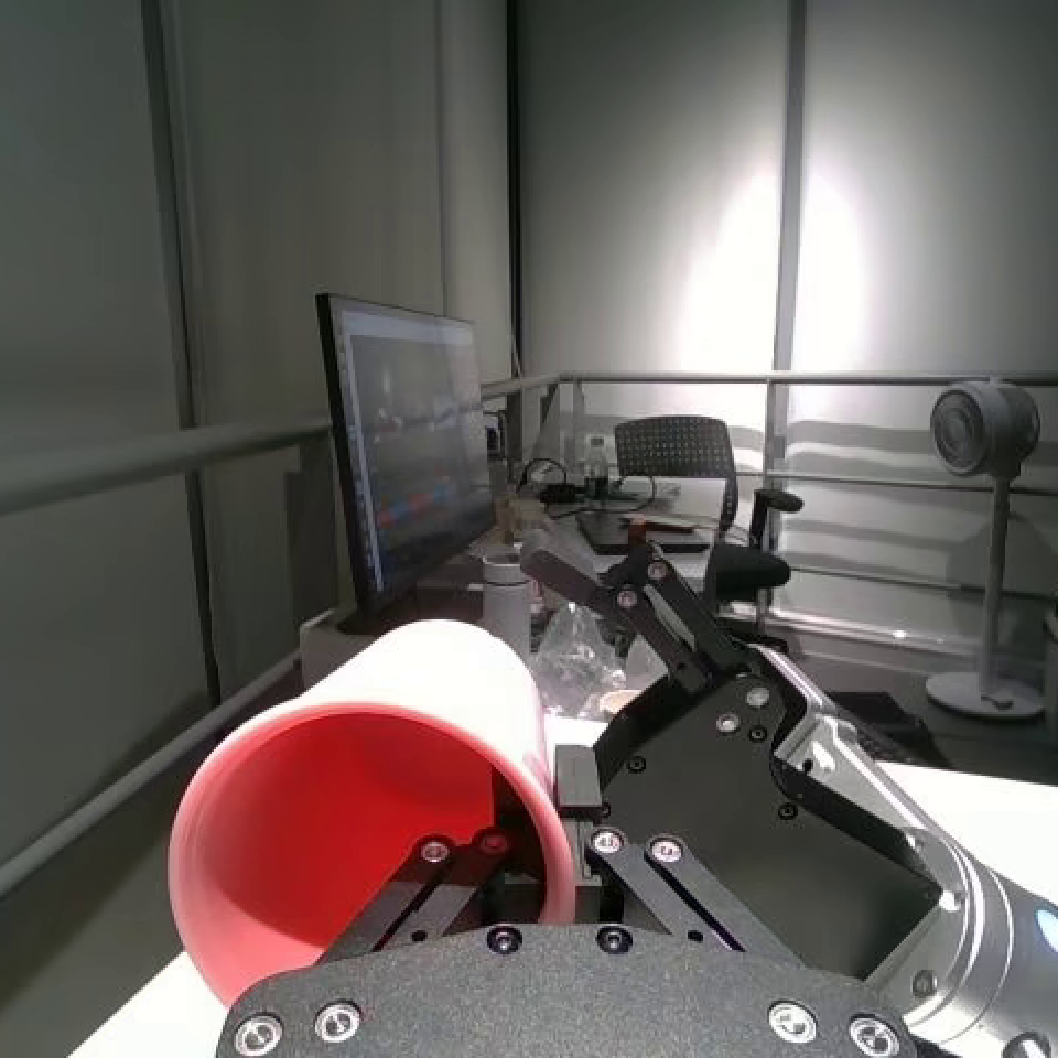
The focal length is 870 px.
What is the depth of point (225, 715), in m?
1.089
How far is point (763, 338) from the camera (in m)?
2.967
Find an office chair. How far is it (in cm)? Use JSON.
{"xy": [679, 466], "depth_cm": 283.6}
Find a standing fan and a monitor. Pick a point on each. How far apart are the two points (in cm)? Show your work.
Standing fan: at (986, 430), depth ~ 239.5 cm
Monitor: at (406, 455), depth ~ 117.2 cm
Difference across the image ~ 149.7 cm
Depth difference = 239.5 - 117.2 = 122.3 cm
Distance = sqrt(difference across the image**2 + depth difference**2) = sqrt(149.7**2 + 122.3**2) = 193.3 cm
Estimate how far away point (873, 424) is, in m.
2.922
